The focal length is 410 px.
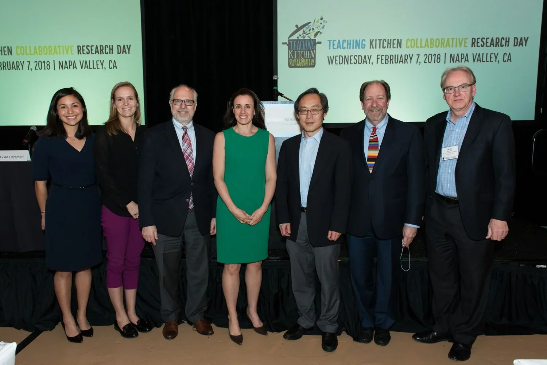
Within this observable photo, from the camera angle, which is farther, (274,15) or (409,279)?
(274,15)

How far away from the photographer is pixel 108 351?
257 centimetres

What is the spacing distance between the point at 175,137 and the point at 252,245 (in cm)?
82

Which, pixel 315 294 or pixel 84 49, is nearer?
pixel 315 294

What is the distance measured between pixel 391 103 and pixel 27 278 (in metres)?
4.08

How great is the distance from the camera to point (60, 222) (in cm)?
250

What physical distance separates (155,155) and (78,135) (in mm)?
518

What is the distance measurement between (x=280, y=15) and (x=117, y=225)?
3.33 meters

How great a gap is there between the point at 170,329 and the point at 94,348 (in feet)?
1.56

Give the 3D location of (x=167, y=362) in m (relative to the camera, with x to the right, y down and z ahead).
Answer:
(-0.63, 1.07, 2.43)

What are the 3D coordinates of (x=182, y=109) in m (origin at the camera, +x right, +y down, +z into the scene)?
(-0.55, -0.44, 2.48)

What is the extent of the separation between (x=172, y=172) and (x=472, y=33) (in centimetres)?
400

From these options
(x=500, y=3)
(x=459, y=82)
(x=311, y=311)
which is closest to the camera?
(x=459, y=82)

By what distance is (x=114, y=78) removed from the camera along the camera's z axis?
500cm

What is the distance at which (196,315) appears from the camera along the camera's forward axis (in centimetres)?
277

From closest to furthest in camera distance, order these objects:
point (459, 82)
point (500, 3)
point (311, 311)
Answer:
point (459, 82) → point (311, 311) → point (500, 3)

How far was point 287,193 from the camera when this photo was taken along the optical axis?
255 cm

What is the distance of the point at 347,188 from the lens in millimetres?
2391

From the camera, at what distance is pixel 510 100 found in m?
4.89

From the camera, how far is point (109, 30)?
4.91 meters

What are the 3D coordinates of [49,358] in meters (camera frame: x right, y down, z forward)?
(-1.36, 1.07, 2.49)

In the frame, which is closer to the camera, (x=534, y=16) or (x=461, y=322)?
(x=461, y=322)

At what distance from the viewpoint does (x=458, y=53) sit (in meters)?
4.76
